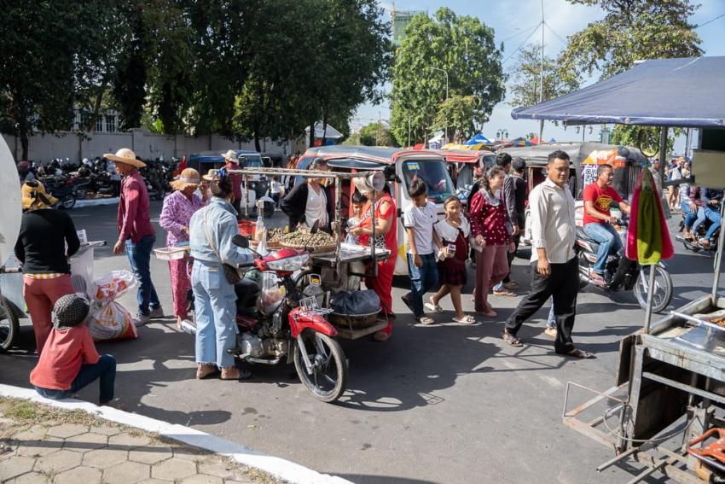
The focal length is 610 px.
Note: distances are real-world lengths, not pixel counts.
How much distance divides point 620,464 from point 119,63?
2010 centimetres

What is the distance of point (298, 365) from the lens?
499 cm

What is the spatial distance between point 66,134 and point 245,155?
28.8ft

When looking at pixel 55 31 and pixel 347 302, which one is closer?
pixel 347 302

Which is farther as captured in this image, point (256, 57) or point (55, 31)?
point (256, 57)

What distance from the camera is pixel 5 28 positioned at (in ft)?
50.3

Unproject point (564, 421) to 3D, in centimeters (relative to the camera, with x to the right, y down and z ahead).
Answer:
(129, 114, 388)

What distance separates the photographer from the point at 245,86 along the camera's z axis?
30859 millimetres

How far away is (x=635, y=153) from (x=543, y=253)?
10124 millimetres

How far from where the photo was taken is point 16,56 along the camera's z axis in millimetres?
16406

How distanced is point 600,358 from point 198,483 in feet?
13.1

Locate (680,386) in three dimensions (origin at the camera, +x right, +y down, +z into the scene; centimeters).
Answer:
(173, 78, 331)

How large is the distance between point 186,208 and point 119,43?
48.7 feet

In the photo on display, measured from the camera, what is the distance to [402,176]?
27.3 ft

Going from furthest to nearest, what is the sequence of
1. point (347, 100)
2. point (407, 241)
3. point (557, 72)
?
1. point (347, 100)
2. point (557, 72)
3. point (407, 241)

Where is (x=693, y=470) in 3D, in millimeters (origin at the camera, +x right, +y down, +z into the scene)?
(1828, 1261, 3359)

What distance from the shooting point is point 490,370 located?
552 centimetres

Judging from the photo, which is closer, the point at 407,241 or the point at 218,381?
the point at 218,381

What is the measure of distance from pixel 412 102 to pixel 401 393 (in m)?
51.9

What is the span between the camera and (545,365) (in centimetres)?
565

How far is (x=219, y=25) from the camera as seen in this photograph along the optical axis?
1043 inches

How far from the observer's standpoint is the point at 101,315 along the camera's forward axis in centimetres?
594

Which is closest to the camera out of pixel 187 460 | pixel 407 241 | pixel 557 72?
pixel 187 460
